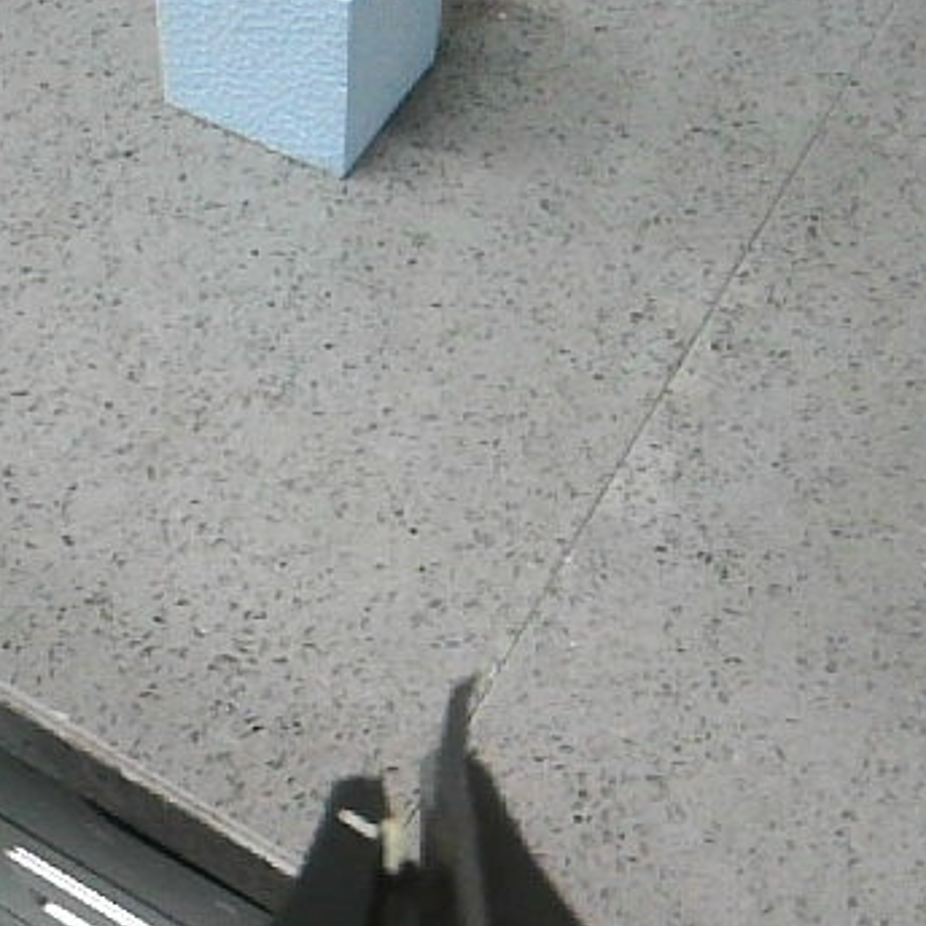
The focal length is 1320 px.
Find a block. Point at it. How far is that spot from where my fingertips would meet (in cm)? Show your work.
Where the fingertips would meet: pixel (424, 876), depth ≈ 11.7 cm
Block: pixel (294, 52), depth ≈ 35.1 cm
Forward = object depth - fingertip depth = 35.1 - 11.7 = 23.4 cm
Right of the fingertips ≈ -2.8 cm
Down from the fingertips ≈ -15.3 cm
Distance = √(forward² + right² + down²) = √(23.4² + (-2.8)² + (-15.3)²) = 28.1 cm
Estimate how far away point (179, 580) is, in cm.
30.8
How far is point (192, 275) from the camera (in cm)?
35.7
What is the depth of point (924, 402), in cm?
35.1
